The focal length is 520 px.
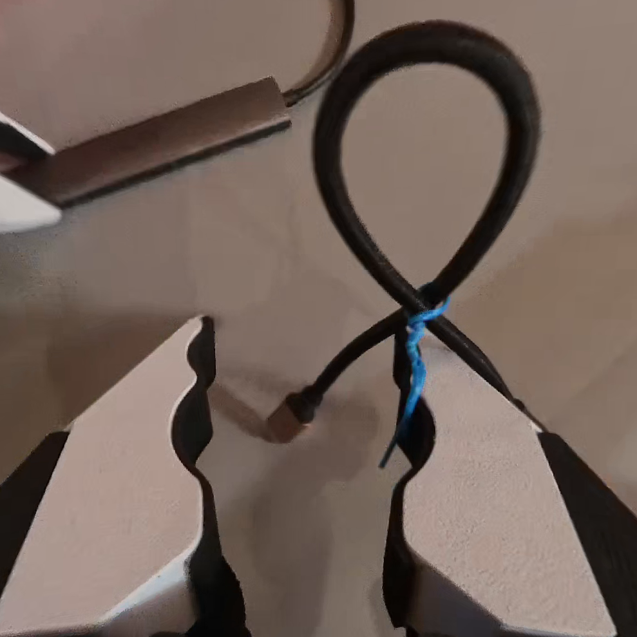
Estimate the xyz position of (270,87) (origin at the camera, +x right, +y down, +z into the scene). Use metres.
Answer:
(-0.020, -0.092, 0.221)

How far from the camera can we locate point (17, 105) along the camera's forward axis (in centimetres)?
22.7

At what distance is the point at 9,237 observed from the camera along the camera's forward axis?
21.1 cm

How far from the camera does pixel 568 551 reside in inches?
2.73

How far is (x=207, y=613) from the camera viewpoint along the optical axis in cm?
17.4

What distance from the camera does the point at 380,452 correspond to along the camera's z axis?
0.190 meters

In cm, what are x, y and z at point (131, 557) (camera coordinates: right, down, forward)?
(-2.6, 3.3, 6.7)

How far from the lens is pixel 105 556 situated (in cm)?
6.7

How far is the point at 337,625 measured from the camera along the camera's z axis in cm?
17.4

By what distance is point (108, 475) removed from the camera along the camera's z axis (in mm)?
81

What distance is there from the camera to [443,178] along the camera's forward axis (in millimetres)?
218
